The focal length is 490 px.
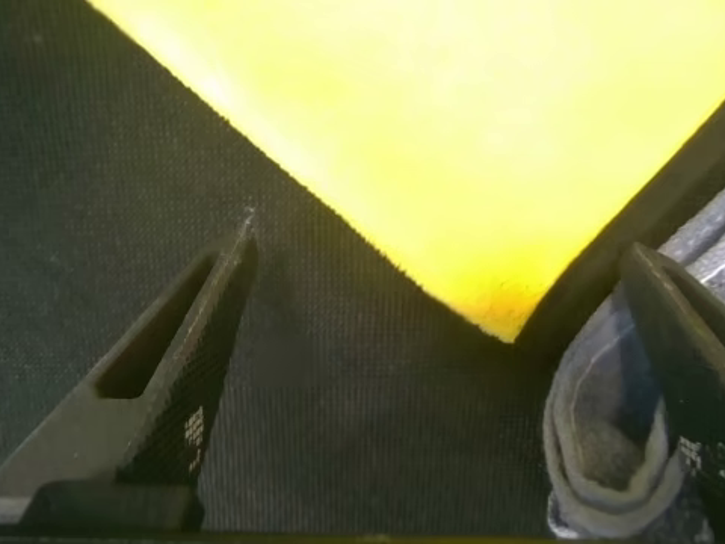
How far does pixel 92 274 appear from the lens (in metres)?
0.15

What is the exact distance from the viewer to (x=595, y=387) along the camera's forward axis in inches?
4.81

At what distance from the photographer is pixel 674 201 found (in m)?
0.12

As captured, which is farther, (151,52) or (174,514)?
(151,52)

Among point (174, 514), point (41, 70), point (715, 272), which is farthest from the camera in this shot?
point (41, 70)

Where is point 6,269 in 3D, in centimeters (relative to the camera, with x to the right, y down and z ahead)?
(-10.5, -0.1, 15.2)

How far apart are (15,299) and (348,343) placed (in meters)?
0.10

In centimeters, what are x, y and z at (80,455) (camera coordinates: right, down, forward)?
(-3.9, 2.6, 7.0)

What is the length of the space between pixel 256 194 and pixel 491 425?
97 mm

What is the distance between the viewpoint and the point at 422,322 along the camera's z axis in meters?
0.14

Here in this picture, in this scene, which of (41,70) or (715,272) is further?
(41,70)

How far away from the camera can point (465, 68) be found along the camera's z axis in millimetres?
122

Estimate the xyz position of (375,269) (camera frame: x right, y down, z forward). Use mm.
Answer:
(4, -1, 140)

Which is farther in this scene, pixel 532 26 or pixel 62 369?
pixel 62 369

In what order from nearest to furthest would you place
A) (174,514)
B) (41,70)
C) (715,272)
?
1. (174,514)
2. (715,272)
3. (41,70)

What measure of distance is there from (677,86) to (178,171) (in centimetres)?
13.3

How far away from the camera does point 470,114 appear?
124mm

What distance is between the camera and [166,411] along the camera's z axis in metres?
0.08

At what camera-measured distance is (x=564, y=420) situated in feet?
0.40

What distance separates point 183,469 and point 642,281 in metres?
0.10

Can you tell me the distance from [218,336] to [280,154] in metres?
0.05

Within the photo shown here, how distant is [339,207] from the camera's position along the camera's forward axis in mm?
131

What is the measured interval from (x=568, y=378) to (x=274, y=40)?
11.4 cm
